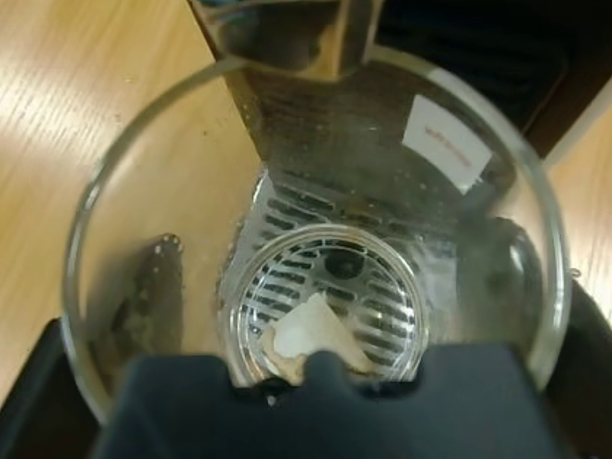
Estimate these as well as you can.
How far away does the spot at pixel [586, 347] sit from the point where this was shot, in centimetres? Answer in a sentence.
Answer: The distance from the camera to the spot at pixel [586, 347] is 7.7 cm.
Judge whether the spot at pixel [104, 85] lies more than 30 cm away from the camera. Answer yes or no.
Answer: No.
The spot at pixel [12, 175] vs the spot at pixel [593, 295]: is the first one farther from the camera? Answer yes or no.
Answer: Yes.
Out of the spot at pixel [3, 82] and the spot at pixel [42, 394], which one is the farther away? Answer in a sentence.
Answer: Comparing the spot at pixel [42, 394] and the spot at pixel [3, 82], the more distant object is the spot at pixel [3, 82].
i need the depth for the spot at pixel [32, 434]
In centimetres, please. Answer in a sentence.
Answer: Measured from the camera, the spot at pixel [32, 434] is 7.1 cm away.
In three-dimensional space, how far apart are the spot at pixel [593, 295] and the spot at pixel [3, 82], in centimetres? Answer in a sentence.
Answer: The distance from the spot at pixel [593, 295] to the spot at pixel [3, 82] is 29.4 cm.
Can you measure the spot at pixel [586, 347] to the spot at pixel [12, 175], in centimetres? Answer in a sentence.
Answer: The spot at pixel [586, 347] and the spot at pixel [12, 175] sit about 23.9 cm from each other.
